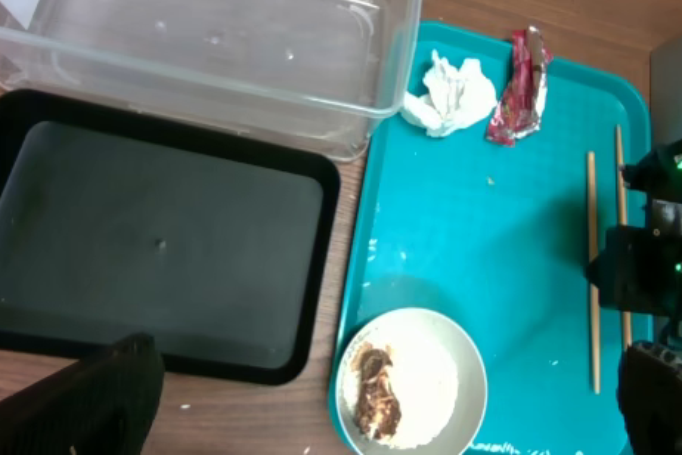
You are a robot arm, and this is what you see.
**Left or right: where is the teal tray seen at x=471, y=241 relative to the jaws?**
Right.

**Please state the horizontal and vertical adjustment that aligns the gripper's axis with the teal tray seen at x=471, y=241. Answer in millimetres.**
Right by 75 millimetres / down by 173 millimetres.

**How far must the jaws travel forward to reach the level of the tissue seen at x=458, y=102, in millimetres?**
About 379 millimetres.

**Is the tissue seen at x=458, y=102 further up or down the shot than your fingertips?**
Up.

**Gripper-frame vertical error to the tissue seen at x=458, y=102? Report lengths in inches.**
Down by 2.1 inches.

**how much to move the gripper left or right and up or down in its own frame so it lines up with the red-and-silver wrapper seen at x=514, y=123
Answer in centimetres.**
Right by 12.2 centimetres / down by 8.0 centimetres.

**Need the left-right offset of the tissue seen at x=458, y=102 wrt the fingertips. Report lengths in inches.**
Right by 2.4 inches.

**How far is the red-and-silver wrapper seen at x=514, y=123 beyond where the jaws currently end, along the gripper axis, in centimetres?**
About 39.4 centimetres.

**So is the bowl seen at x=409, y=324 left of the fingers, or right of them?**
Right.

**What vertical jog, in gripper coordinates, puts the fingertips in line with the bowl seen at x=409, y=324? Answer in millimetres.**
Down by 211 millimetres.

